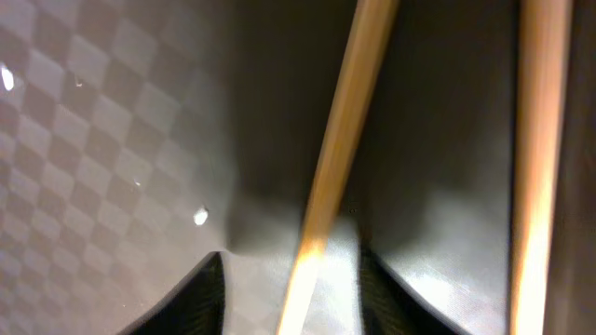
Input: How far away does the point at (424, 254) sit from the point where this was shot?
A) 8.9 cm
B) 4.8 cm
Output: A
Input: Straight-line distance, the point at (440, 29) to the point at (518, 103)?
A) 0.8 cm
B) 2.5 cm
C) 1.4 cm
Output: B
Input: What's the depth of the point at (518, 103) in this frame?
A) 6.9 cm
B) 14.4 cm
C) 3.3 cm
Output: A
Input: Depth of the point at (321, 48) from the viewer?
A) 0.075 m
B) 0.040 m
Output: A
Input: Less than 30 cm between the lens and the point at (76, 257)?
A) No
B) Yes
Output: B
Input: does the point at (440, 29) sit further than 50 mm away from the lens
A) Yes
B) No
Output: A
